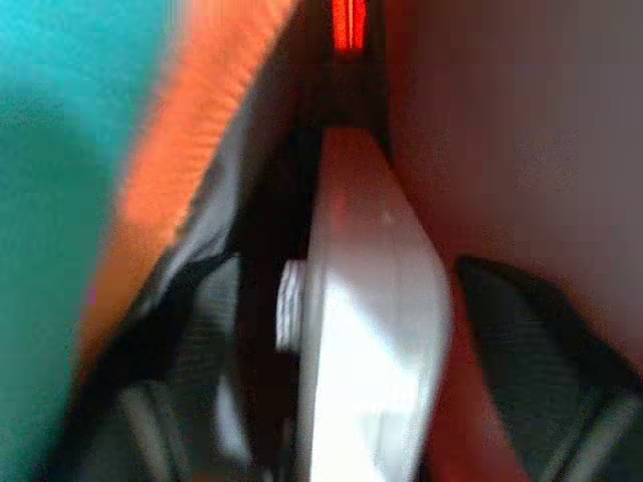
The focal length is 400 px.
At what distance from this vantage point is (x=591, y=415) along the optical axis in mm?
61

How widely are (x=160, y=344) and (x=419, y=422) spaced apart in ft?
0.162

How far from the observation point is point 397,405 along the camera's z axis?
0.075 metres

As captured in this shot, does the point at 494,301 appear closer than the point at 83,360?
No

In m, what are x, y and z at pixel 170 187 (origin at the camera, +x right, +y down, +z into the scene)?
(-0.027, -0.010, 0.070)

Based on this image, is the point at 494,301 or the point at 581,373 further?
the point at 494,301

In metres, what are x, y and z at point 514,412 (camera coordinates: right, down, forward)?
(0.040, 0.035, 0.081)

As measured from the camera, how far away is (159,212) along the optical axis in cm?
7.0

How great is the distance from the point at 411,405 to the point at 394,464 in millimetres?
14

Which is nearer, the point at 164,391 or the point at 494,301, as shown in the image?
the point at 164,391

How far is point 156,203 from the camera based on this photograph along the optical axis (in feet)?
0.224

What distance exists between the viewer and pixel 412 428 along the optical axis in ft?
0.247

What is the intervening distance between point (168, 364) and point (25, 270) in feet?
0.080

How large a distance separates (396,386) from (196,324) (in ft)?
0.129

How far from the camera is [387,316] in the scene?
75 mm

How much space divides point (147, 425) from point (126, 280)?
23mm

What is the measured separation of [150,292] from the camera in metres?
0.073

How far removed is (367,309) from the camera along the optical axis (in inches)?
2.97

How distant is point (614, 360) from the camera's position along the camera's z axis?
6.3cm

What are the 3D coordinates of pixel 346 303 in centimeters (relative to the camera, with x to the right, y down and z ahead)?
(0.5, 1.2, 7.6)
